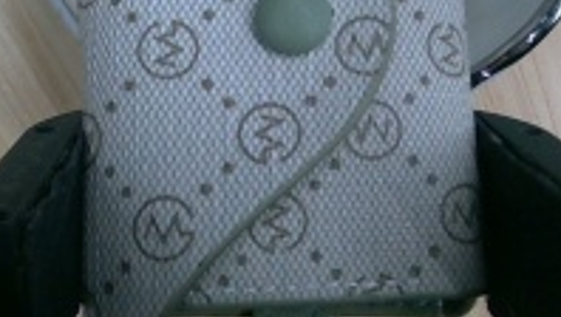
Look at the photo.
Does this frame include the pouch? Reply YES or NO.

YES

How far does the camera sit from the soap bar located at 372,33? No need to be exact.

This photo doesn't show any soap bar.

depth from camera for the point at 35,315
No need to be exact.

The depth at the point at 35,315 is 0.07 meters.

Depth of the point at 477,188 from the viewer? No need to be exact.

The point at 477,188 is at a depth of 0.09 meters.

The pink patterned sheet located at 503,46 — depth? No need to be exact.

I don't see the pink patterned sheet anywhere in the frame.

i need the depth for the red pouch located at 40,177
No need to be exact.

I don't see the red pouch anywhere in the frame.

